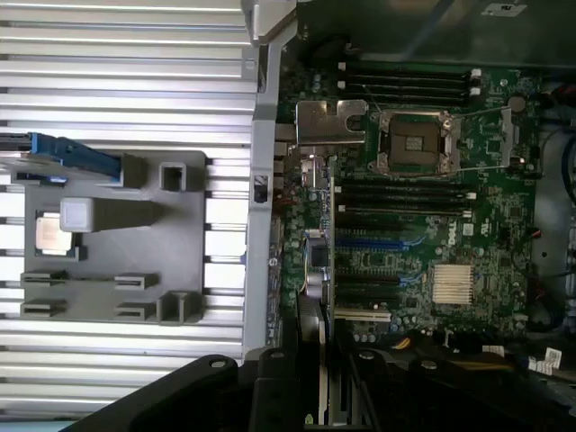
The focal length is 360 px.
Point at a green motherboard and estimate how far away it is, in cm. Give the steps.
Location: (415, 229)
Edge pixels: (405, 331), (410, 65)
Size in pixels = sqrt((410 - 405)**2 + (331 - 65)**2) = 266 px
Real size ~ 30.2 cm
Distance from the camera = focal length * real size / size in pixels = 360 * 30.2 / 266 = 40.9 cm
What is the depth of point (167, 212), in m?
0.424
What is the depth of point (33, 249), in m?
0.424
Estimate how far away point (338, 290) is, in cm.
40.6
